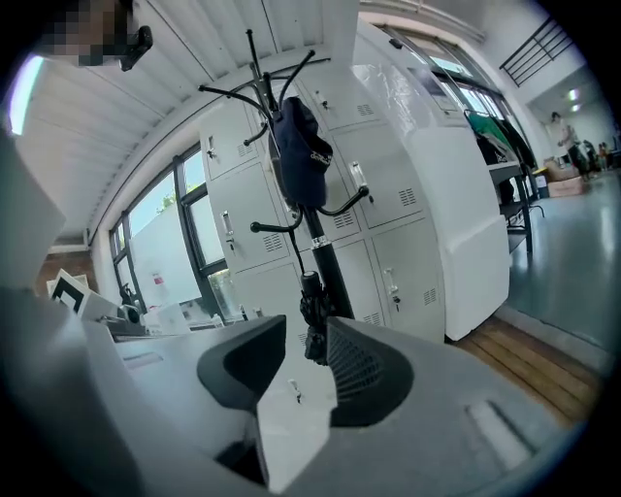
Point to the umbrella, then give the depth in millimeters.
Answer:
(312, 312), 298 millimeters

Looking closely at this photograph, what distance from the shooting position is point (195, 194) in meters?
1.29

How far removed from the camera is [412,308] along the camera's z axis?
524 millimetres

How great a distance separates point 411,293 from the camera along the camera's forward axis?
52.3 cm

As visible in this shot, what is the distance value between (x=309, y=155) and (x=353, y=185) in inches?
12.53

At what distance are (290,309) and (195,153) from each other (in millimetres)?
2062

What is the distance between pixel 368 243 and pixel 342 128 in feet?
1.59

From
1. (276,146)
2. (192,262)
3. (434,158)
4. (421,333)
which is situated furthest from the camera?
(192,262)

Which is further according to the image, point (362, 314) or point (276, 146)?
point (362, 314)

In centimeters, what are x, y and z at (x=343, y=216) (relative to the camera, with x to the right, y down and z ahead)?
(13.0, -10.7, 53.3)

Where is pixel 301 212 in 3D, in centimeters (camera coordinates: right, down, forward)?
(-1.6, -7.5, 32.3)

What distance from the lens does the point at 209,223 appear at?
134.7 centimetres

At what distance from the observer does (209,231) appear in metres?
1.35

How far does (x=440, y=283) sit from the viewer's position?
50.5cm

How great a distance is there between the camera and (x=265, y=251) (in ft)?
1.87

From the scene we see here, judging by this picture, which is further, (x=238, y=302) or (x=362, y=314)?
(x=238, y=302)

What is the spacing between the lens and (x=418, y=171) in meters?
0.48

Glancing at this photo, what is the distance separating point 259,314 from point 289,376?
1.260 feet
